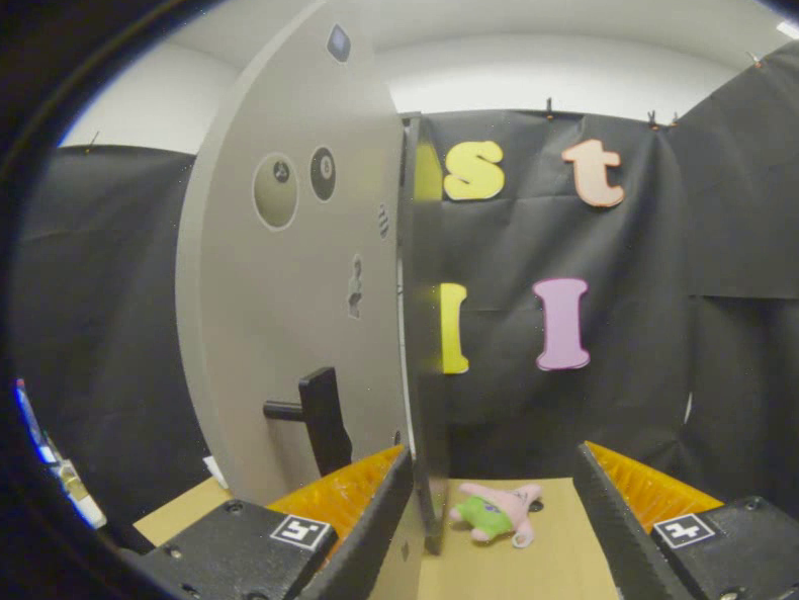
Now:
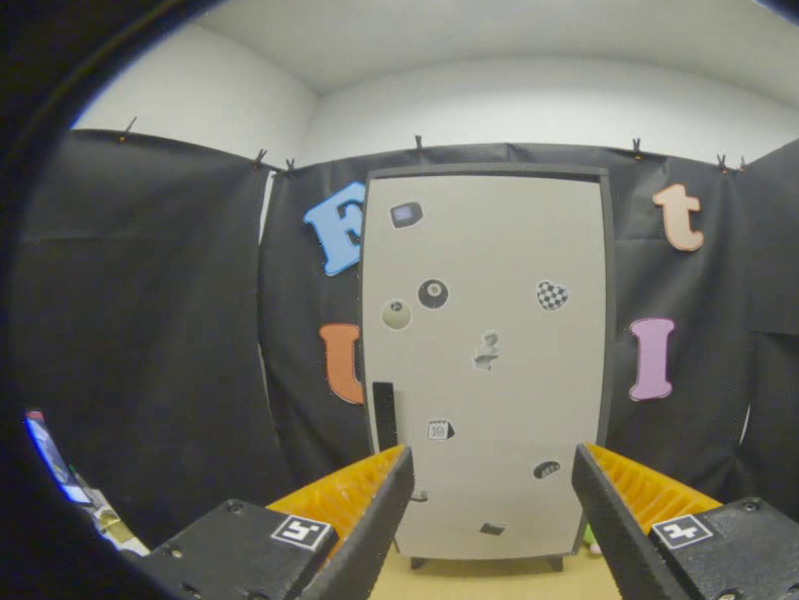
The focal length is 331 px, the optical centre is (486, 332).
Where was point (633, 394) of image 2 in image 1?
[542, 363]
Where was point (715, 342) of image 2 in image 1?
[641, 307]
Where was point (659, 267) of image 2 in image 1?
[571, 225]
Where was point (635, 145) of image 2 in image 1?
[548, 105]
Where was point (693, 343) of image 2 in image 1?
[615, 308]
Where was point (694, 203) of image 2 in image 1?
[612, 158]
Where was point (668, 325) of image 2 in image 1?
[578, 286]
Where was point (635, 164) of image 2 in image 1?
[546, 123]
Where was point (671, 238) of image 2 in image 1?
[582, 193]
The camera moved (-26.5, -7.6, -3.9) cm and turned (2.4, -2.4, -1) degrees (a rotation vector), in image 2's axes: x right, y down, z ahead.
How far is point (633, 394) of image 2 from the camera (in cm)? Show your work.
In image 1: (542, 363)
Lens distortion: too large to triangulate
Estimated depth ≈ 96.3 cm
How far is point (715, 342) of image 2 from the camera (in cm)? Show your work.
In image 1: (641, 307)
Lens distortion: too large to triangulate
Estimated depth ≈ 90.5 cm
